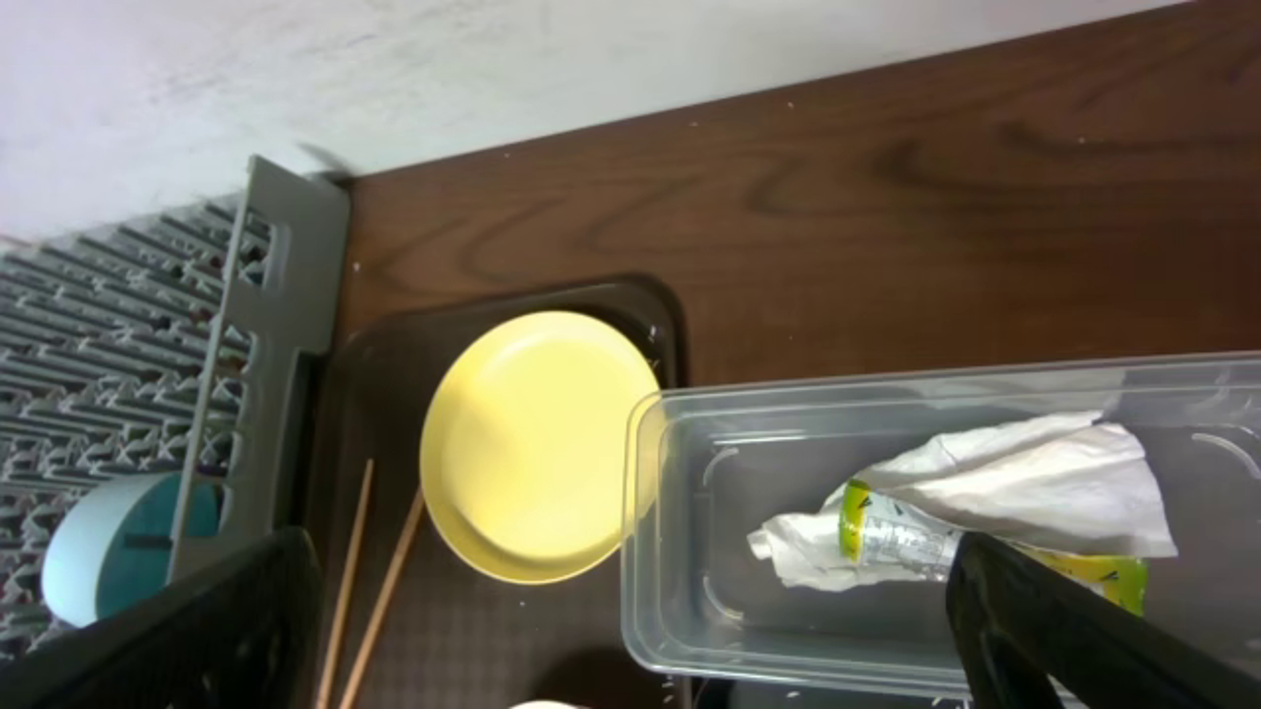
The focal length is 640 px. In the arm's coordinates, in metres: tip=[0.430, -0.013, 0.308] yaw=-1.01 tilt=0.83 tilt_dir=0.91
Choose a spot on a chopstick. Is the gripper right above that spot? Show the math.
Chopstick: pixel (361, 515)
Spot straight below the gripper: (810, 581)
Error right in the picture ≈ -0.327 m
Error up in the picture ≈ 0.043 m
Picture right, in the arm's axes = (cos(yaw), sin(yaw)) = (cos(-1.01), sin(-1.01)) = (0.532, -0.847)
Picture up, in the arm's axes = (-sin(yaw), cos(yaw)) = (0.847, 0.532)
Move = error right × picture right + error up × picture up = -0.327 × (0.532, -0.847) + 0.043 × (0.847, 0.532) = (-0.138, 0.300) m
Goal = tip + move = (0.430, -0.013) + (-0.138, 0.300) = (0.292, 0.287) m
Length of the move = √((-0.138)² + 0.300²) = 0.330 m
Lined up (within 0.02 m)? 0.330 ≥ 0.02, so no
